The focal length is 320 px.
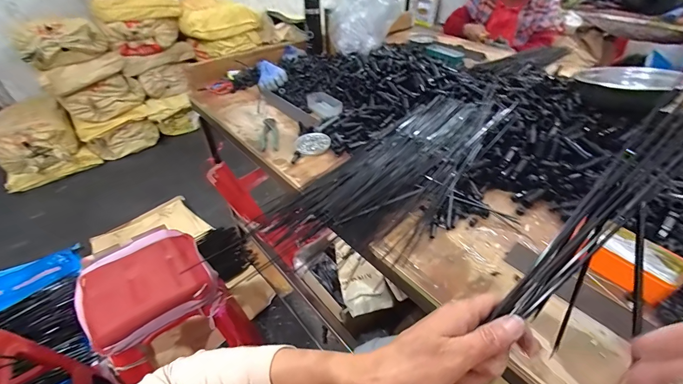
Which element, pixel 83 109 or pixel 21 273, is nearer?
pixel 21 273

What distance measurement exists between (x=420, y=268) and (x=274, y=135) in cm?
53.9

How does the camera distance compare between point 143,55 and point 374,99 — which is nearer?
point 374,99

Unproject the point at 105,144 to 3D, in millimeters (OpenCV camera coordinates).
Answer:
(-1427, -284, 1964)

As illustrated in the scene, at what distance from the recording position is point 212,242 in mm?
1407

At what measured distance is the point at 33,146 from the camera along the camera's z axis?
1.733 metres

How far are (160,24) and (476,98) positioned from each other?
1.864 m

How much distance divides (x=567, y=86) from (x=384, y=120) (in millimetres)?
470

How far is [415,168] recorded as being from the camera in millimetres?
675

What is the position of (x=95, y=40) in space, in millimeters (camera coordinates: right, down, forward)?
(-1302, -798, 1727)

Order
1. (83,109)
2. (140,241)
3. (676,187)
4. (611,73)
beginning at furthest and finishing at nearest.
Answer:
(83,109), (140,241), (611,73), (676,187)

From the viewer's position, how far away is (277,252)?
1.258 meters

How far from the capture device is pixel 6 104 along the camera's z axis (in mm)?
1987

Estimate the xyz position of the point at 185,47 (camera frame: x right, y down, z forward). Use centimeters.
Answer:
(-93.2, -86.2, 195.5)

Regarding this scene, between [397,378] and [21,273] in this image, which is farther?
[21,273]

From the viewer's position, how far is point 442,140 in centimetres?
73.0

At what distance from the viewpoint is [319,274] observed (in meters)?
1.188

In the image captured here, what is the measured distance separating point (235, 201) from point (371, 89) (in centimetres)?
66.5

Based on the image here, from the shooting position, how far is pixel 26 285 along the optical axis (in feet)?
4.453

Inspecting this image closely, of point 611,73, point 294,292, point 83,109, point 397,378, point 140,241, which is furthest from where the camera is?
point 83,109

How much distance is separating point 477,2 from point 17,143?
2.399 m

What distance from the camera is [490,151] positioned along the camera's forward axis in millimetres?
699

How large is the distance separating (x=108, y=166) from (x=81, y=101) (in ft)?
1.304
